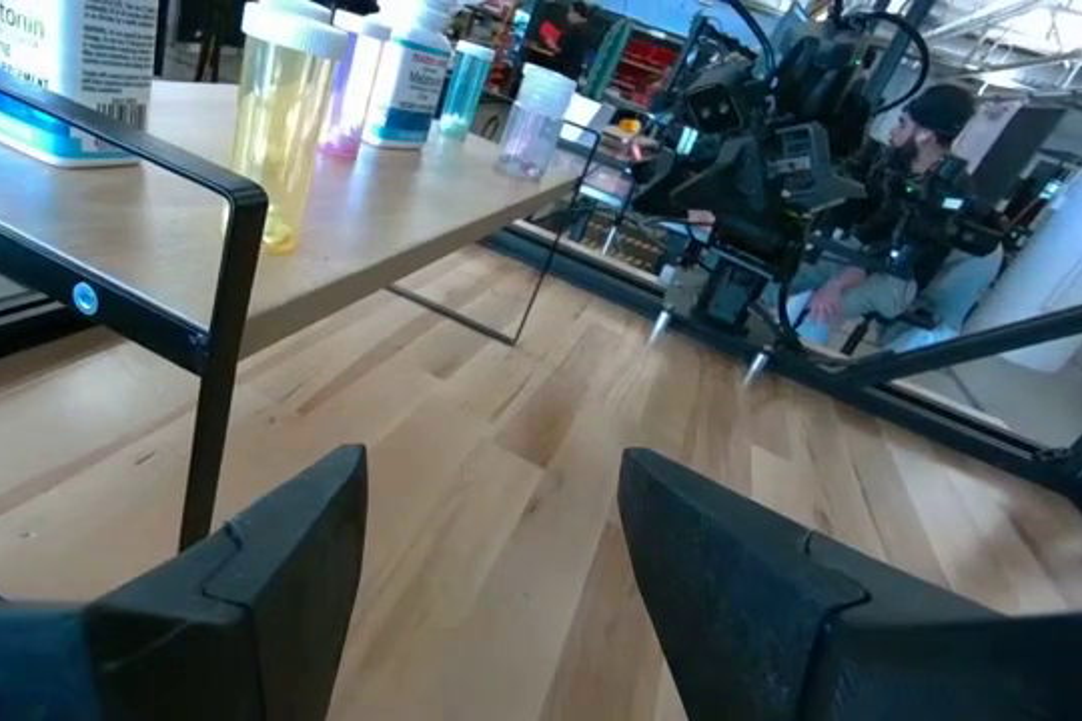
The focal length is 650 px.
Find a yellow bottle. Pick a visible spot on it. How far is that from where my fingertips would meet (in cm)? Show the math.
Where the fingertips would meet: pixel (507, 479), depth: about 11.0 cm
Yellow bottle: pixel (293, 51), depth: about 15.5 cm
Ahead = object depth - fingertip depth = 15.5 - 11.0 = 4.5 cm
Right of the fingertips: about -4.7 cm
Down from the fingertips: about -9.5 cm
Straight-line distance = sqrt(ahead^2 + right^2 + down^2) = sqrt(4.5^2 + (-4.7)^2 + (-9.5)^2) = 11.5 cm
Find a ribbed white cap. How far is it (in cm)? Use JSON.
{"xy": [383, 31], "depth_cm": 32.6}
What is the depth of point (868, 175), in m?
0.545
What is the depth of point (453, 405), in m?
0.430
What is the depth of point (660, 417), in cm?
50.8
